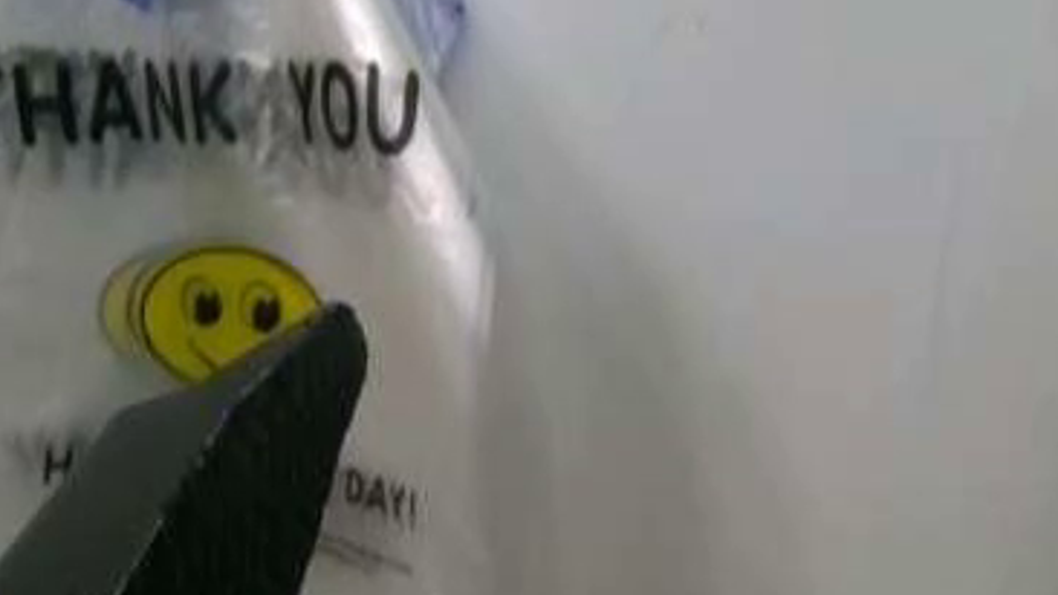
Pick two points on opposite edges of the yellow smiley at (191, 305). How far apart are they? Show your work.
Physical size ≈ 9.0 cm
Endpoints: (119, 349), (273, 257)
Size in pixels = √((273 - 119)² + (349 - 257)²) = 179 px
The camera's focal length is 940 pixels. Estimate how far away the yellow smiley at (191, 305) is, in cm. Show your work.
Depth = focal length · physical size / size in pixels = 940 · 9.0 / 179 = 47.3 cm
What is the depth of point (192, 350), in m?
0.479
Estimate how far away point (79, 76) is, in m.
0.444
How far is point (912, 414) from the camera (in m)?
0.556
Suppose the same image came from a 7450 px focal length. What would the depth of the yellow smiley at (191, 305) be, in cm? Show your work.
Depth = focal length · physical size / size in pixels = 7450 · 9.0 / 179 = 374.6 cm
